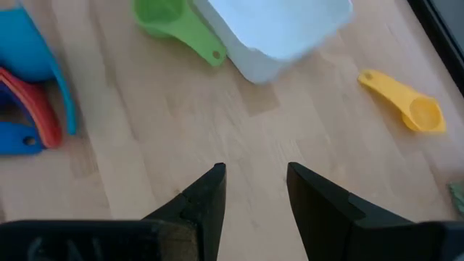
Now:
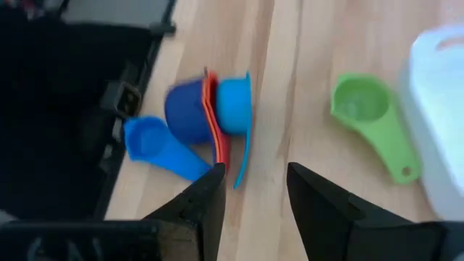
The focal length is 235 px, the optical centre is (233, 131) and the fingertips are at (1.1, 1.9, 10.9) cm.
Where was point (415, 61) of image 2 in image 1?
out of view
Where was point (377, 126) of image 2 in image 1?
[180, 22]
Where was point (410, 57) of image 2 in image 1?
out of view
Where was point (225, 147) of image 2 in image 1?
[41, 102]
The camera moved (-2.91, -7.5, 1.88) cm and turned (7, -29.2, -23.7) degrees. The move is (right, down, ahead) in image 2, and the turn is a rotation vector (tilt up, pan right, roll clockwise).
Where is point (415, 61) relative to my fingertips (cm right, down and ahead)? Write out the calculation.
In image 1: out of view, so can't triangulate
Estimated depth ≈ 23.8 cm
Right of the camera ≈ 18.8 cm
Down from the camera ≈ -7.2 cm
From the fingertips = (right, down, depth) - fingertips = (18.8, -7.2, 23.8) - (1.1, 1.9, 10.9) = (17.7, -9.1, 12.9) cm
Between the fingers? no
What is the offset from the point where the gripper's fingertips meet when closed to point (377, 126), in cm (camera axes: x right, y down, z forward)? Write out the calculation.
In image 1: (180, 22)
Lens distortion: small
With the camera's turn undone = (180, 22) rotated by (-7, 29.2, 23.7) degrees = (343, 63)
Parallax in y = 63 - 126 = -63 px
Pixels from centre = 63 - 131 = -68 px
Depth = (focal length · move down - pixels from centre · move ahead) / parallax = (235 · (-7.5) - (-68) · 1.88) / (-63) = (-1762.5 - (-127.84)) / (-63) = -1634.66 / (-63) = 25.9 cm
Right of the camera ≈ 16.1 cm
Down from the camera ≈ -0.6 cm
From the fingertips = (right, down, depth) - fingertips = (16.1, -0.6, 25.9) - (1.1, 1.9, 10.9) = (15.0, -2.5, 15.0) cm
Between the fingers? no
